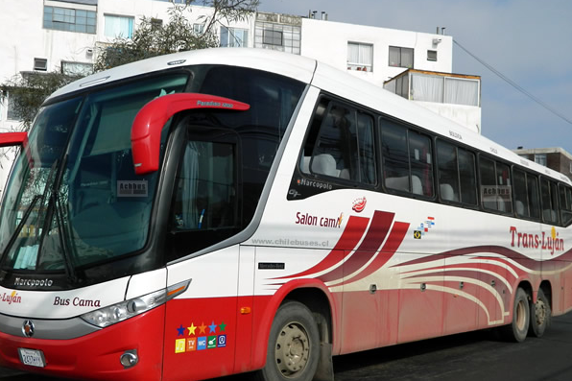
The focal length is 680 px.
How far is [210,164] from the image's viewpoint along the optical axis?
6.40m

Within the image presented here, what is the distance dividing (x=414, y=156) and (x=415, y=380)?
3081 mm

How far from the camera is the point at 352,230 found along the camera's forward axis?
8.23 m

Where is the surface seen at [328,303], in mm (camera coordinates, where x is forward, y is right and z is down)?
(7842, 488, 1296)

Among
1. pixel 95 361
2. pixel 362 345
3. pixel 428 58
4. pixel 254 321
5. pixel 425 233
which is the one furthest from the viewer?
pixel 428 58

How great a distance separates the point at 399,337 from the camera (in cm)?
925

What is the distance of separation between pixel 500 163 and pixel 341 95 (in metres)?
5.89

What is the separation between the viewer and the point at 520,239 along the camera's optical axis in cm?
1354

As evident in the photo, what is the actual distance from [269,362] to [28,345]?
2.34 metres

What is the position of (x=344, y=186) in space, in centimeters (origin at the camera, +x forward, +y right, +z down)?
(805, 68, -5)

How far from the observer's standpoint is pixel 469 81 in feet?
123

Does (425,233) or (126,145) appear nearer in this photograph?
(126,145)

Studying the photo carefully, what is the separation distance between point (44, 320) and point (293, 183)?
2.81m

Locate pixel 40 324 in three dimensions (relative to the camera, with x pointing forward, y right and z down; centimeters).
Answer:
(599, -216, 118)

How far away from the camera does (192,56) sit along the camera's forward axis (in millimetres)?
6695

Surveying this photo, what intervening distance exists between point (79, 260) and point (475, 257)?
25.2 feet

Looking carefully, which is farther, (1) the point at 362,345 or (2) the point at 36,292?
(1) the point at 362,345

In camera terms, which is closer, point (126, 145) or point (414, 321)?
point (126, 145)

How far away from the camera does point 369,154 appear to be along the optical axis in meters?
8.67

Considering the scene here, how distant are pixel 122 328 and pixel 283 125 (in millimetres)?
2753

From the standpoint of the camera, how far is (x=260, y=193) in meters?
6.81

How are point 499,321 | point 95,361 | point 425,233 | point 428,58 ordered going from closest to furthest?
point 95,361 < point 425,233 < point 499,321 < point 428,58

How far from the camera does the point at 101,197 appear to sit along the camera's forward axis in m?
6.08
